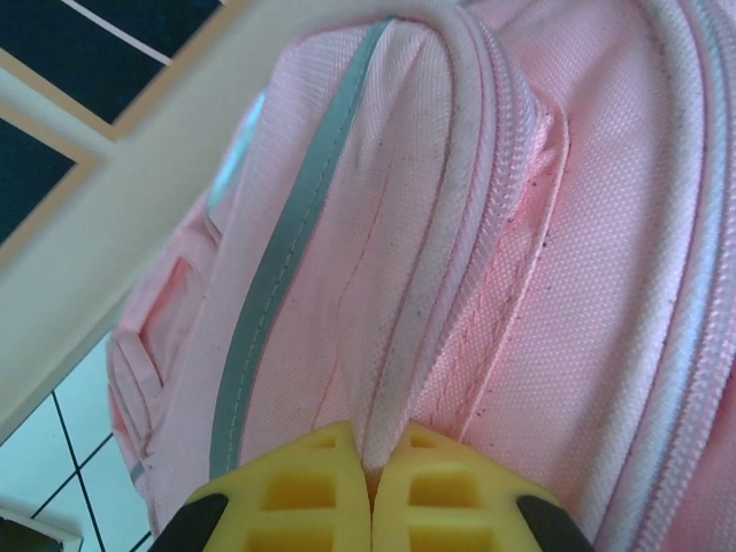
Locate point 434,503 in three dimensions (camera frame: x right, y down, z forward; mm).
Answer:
(11, 35, 71)

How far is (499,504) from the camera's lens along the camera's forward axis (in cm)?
6.1

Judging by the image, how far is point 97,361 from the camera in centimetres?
45.4

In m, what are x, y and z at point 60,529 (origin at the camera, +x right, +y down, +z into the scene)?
(-0.270, 0.222, 0.398)

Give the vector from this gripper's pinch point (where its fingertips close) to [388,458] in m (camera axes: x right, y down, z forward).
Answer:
(0.002, -0.005, -0.020)

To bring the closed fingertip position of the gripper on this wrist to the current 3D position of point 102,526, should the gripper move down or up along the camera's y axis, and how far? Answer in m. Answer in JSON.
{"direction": "down", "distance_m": 0.176}

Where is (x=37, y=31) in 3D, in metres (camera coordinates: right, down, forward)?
(-0.231, -0.174, 0.317)

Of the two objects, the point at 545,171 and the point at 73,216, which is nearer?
the point at 545,171

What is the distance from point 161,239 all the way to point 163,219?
0.02 m

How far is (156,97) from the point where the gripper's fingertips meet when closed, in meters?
0.39

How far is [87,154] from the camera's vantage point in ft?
1.26

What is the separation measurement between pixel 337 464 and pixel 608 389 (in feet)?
0.15

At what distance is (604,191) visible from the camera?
86 millimetres

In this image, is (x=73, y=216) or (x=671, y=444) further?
(x=73, y=216)

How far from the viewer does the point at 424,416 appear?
85 mm

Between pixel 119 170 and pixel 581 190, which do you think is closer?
pixel 581 190

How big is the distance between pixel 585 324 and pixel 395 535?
5.0 centimetres

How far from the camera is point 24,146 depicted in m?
0.35

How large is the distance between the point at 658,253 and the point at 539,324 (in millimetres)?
23

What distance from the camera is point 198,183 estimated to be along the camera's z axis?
17.91 inches

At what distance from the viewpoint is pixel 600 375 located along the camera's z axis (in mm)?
78

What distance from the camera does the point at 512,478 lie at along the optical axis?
68 mm

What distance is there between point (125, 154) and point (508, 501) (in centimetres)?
43.4

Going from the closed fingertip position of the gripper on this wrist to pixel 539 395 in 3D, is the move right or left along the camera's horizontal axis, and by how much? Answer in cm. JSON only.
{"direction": "right", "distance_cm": 3.0}
